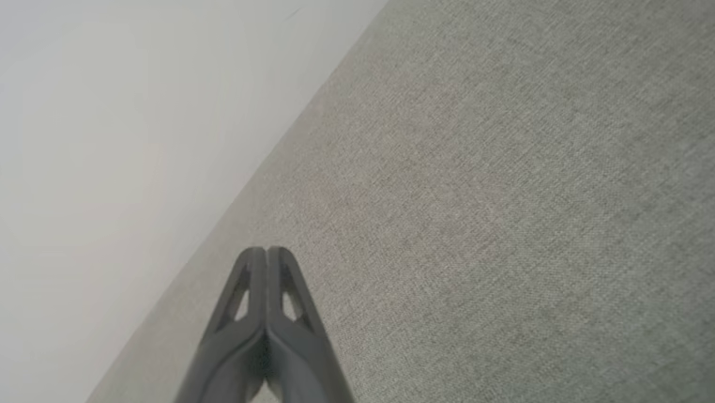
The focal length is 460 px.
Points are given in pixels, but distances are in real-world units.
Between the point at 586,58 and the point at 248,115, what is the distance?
18.52 inches

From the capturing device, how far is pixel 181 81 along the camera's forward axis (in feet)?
1.799

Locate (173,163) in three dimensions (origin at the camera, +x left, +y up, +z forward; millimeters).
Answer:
(252, 51, 602)

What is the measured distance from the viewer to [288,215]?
1.052 feet

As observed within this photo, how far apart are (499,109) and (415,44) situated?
101 mm

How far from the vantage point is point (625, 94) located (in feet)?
0.578

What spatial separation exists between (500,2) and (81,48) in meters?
0.467

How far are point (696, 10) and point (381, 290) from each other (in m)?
0.153

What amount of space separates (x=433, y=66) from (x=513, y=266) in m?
0.132

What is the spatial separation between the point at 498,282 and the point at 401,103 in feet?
0.424

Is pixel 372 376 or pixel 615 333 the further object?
pixel 372 376

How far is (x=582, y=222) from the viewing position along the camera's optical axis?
16.9 centimetres

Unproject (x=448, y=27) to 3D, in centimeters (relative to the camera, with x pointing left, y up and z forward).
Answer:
(-5.1, 9.9, 27.5)

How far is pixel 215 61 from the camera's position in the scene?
1.799 ft

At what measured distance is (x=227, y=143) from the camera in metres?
0.613

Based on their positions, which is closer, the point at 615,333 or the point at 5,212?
the point at 615,333

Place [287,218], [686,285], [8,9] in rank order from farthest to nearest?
1. [8,9]
2. [287,218]
3. [686,285]

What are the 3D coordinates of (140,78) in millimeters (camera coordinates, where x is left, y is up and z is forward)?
(267, 153, 530)

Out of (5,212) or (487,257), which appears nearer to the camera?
(487,257)

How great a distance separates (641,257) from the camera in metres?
0.153

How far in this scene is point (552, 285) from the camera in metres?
0.168

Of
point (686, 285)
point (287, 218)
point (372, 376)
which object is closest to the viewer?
point (686, 285)

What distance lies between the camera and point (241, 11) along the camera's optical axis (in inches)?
20.76
